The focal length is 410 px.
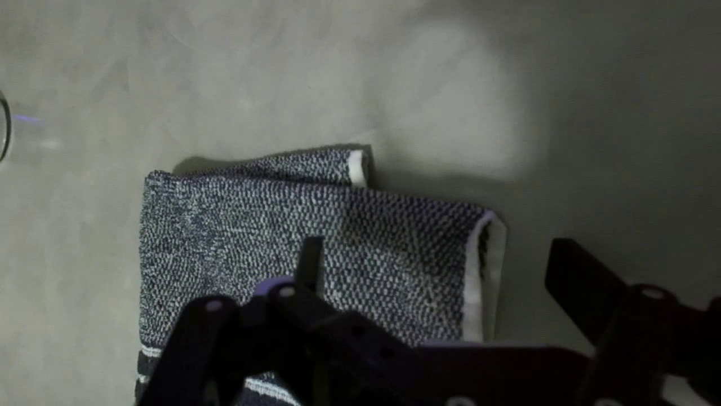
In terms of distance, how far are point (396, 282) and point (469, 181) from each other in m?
0.061

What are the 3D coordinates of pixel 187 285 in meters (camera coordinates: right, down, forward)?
(-0.110, 0.051, 0.260)

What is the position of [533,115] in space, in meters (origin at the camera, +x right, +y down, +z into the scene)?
(0.078, -0.041, 0.189)

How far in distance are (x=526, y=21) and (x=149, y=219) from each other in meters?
0.250

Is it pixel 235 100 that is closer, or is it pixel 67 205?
pixel 235 100

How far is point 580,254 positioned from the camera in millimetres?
142

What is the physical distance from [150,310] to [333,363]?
22.4cm

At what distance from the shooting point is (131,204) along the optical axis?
1.151 ft

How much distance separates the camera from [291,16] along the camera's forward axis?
0.264 metres

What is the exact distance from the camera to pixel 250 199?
229mm

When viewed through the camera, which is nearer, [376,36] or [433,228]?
[433,228]

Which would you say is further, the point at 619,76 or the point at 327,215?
the point at 327,215

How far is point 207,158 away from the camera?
301 mm

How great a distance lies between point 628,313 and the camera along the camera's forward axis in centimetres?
10.1

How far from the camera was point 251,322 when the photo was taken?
0.110 metres

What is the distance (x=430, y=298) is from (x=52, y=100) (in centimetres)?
45.0

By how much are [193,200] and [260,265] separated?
62mm

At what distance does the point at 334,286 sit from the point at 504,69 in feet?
0.440

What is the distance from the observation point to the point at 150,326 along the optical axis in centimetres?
26.9

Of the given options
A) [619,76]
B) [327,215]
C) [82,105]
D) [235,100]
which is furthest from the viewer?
[82,105]

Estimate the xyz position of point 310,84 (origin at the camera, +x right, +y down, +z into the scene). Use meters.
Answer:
(-0.032, -0.074, 0.254)

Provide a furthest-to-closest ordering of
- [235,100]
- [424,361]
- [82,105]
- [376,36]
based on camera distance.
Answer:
[82,105] > [235,100] > [376,36] > [424,361]

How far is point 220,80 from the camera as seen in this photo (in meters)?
0.296
